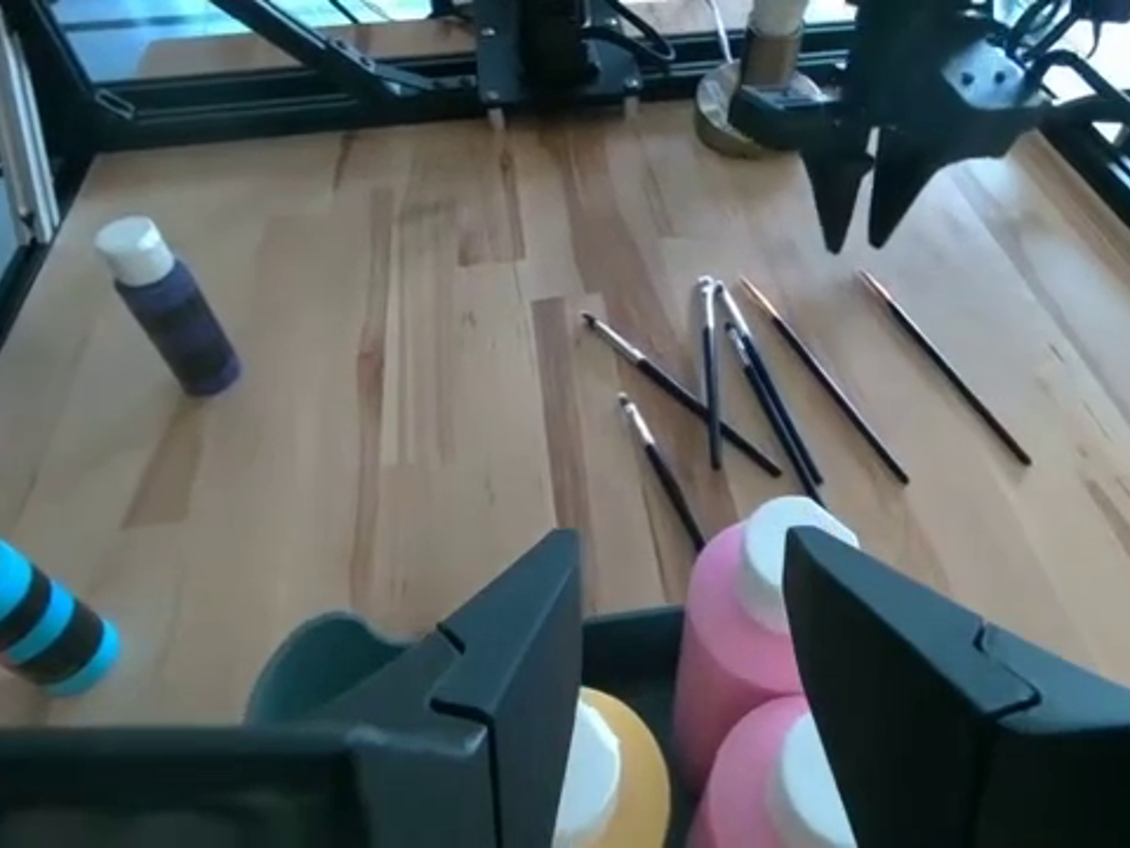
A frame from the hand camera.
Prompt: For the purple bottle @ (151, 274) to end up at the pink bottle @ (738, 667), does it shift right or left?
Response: right

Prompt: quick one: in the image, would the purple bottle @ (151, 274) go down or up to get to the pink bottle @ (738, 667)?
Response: down

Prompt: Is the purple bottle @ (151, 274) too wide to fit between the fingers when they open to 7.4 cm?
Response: no

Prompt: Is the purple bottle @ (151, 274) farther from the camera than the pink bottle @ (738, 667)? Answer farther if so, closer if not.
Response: farther

